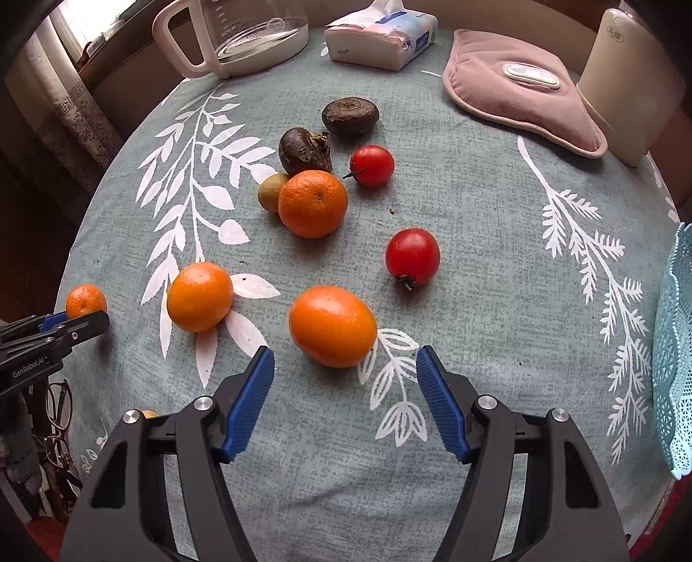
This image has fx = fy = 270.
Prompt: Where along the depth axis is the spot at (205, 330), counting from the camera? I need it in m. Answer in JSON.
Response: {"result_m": 0.14}

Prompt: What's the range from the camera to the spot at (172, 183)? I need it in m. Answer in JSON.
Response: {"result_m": 0.20}

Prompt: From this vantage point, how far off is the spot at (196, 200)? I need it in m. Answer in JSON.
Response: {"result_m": 0.19}

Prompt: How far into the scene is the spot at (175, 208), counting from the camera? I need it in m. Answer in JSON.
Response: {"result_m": 0.19}

